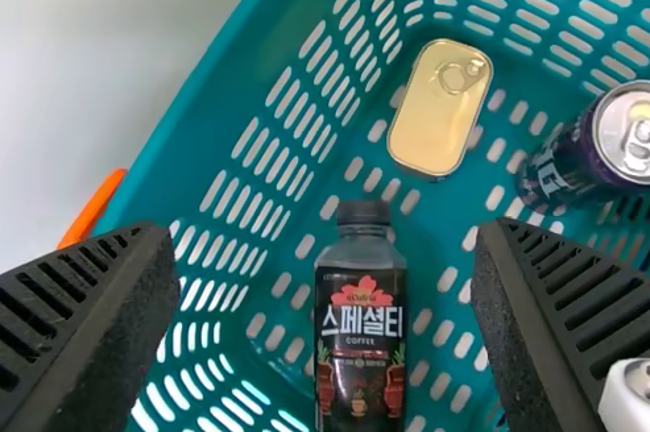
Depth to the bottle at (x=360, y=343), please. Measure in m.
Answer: 0.331 m
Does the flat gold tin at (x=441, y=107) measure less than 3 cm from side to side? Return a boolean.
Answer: False
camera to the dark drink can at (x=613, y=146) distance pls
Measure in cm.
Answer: 26.3 cm
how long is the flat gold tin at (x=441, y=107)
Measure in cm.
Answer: 10.2 cm
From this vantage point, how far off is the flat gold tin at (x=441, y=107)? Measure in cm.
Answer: 37.6 cm
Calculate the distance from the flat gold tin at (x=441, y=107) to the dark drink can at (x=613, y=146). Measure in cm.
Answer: 13.9 cm
